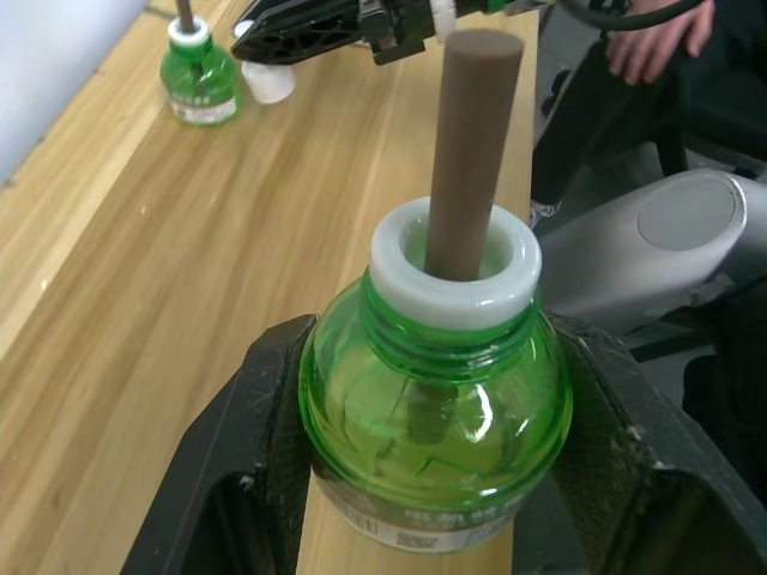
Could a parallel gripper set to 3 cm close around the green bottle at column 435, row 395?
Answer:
No.
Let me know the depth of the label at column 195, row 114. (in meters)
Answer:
0.283
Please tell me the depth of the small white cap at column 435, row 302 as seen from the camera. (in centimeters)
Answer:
5.8
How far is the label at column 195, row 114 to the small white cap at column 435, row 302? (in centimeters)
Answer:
27.3
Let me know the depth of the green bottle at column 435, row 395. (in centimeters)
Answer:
6.6
